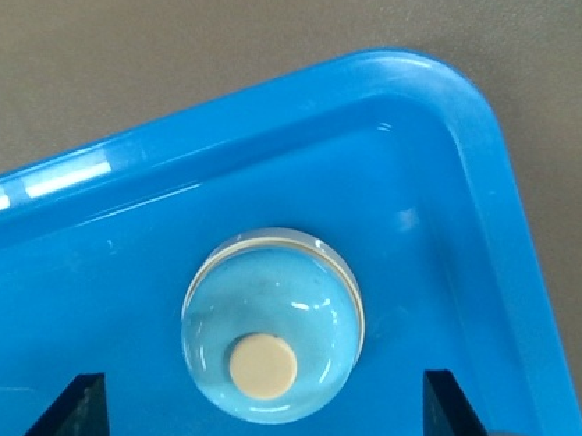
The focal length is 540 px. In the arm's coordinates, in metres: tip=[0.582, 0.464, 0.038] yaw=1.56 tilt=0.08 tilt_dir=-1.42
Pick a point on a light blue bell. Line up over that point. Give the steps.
Light blue bell: at (273, 326)
Going straight down, the gripper lands at: (264, 380)
Error right in the picture ≈ 0.003 m
Error up in the picture ≈ 0.017 m
Picture right, in the arm's axes = (cos(yaw), sin(yaw)) = (cos(1.56), sin(1.56)) = (0.011, 1.000)
Picture up, in the arm's axes = (-sin(yaw), cos(yaw)) = (-1.000, 0.011)
Move = error right × picture right + error up × picture up = 0.003 × (0.011, 1.000) + 0.017 × (-1.000, 0.011) = (-0.017, 0.003) m
New position = tip + move = (0.582, 0.464) + (-0.017, 0.003) = (0.565, 0.467) m
Length of the move = √((-0.017)² + 0.003²) = 0.017 m
Lined up before the move (within 0.02 m)? 0.017 < 0.02, so yes
